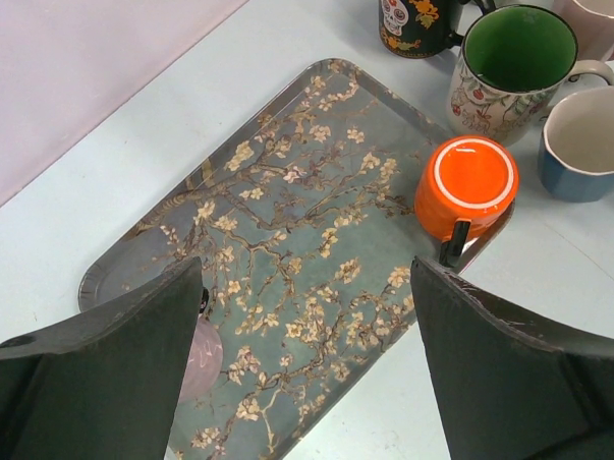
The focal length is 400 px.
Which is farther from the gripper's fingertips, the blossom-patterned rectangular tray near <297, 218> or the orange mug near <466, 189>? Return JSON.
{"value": "blossom-patterned rectangular tray"}
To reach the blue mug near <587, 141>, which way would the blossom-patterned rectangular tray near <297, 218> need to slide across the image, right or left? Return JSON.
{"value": "right"}
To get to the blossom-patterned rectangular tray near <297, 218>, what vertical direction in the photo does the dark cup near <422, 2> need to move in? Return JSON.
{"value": "down"}
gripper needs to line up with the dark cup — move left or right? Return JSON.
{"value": "right"}
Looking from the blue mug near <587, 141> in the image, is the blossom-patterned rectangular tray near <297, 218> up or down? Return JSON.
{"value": "down"}
